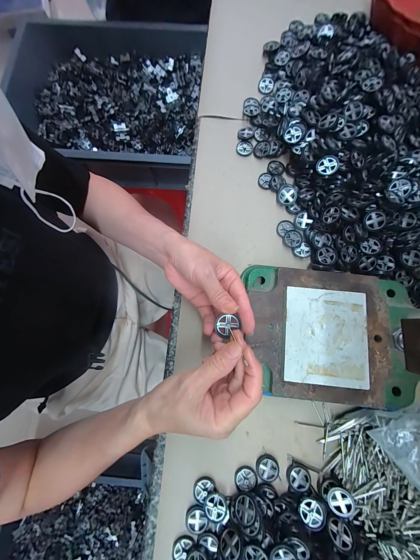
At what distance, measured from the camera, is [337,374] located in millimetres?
232

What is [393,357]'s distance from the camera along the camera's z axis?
0.812ft

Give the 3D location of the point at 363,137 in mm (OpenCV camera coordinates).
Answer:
(218, -202, 298)

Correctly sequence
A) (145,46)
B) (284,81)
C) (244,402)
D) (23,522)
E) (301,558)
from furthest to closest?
(23,522)
(145,46)
(284,81)
(301,558)
(244,402)

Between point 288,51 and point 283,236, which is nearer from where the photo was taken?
point 283,236

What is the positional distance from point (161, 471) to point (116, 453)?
0.301ft

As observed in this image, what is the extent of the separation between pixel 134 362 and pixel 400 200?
0.517 metres

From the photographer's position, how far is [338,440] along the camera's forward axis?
0.261 metres

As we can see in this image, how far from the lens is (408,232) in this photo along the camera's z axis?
0.940ft

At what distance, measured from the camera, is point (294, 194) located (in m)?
0.313

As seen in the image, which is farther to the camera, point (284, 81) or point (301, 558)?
point (284, 81)

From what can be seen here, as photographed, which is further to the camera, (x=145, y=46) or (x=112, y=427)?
(x=145, y=46)

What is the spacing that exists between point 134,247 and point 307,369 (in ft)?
0.871

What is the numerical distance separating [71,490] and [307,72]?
2.142 feet

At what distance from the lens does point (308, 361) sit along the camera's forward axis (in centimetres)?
23.5

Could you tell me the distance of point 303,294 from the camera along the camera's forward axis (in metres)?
0.250

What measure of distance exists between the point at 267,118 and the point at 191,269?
0.297 meters

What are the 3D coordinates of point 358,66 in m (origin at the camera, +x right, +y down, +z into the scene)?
(0.225, -0.324, 0.318)

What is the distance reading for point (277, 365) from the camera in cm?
24.6

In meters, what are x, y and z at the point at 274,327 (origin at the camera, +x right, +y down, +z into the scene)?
(0.079, 0.058, 0.255)

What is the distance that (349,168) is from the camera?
11.42 inches

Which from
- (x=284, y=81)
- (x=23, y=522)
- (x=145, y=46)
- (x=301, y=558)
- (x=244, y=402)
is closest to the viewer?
(x=244, y=402)

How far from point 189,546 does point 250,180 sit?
48.3cm
